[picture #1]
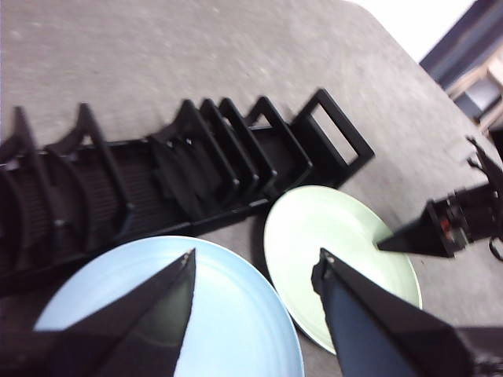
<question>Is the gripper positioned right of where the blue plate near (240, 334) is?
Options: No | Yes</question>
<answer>Yes</answer>
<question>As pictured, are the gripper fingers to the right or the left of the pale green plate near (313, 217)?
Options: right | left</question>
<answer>left</answer>
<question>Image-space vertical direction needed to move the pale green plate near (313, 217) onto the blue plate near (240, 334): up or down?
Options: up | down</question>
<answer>down</answer>
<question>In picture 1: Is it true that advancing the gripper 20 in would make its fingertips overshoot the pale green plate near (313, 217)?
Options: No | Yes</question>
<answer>Yes</answer>
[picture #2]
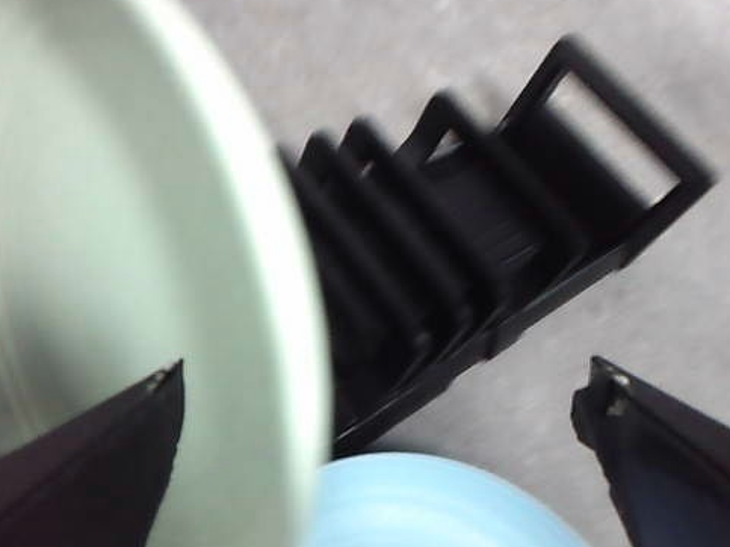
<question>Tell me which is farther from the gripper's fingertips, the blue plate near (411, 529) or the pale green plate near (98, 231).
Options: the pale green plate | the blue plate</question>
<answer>the blue plate</answer>
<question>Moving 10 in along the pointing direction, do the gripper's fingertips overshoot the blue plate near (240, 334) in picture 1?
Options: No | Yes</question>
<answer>Yes</answer>
